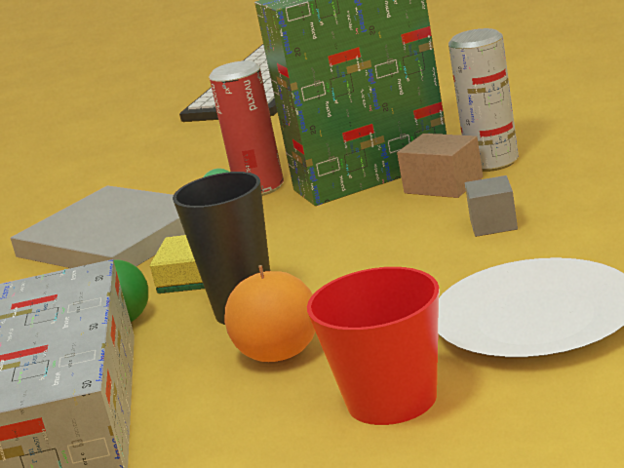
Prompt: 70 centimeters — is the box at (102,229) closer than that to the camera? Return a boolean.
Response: false

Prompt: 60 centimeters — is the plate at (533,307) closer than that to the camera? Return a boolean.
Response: false

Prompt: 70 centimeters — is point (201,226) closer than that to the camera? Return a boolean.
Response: false

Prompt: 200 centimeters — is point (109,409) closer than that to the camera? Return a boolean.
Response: true

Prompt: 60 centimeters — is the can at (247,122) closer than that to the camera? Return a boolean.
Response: false

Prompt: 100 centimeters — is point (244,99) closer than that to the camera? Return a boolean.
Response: false

